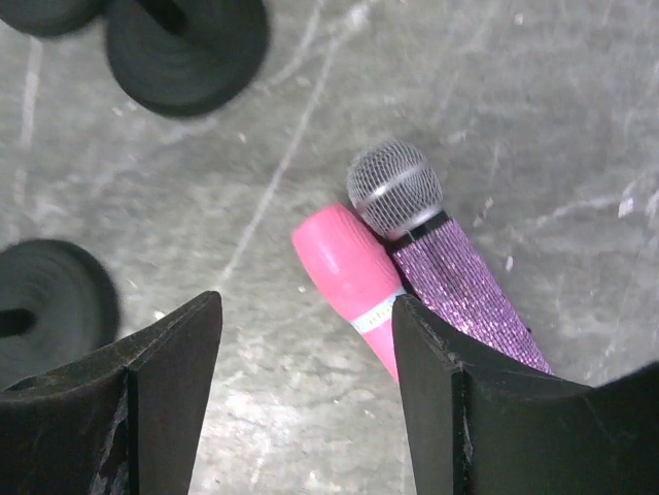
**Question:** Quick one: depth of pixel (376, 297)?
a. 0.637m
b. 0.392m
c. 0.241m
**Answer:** c

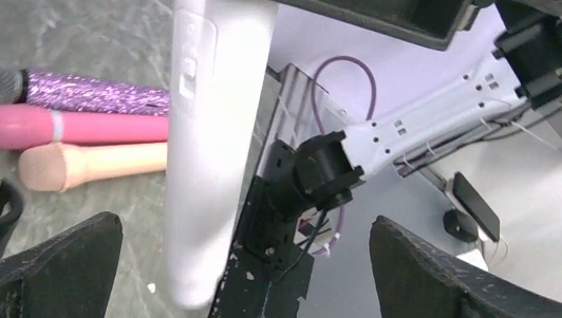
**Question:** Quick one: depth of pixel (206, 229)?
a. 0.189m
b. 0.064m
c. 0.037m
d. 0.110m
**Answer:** a

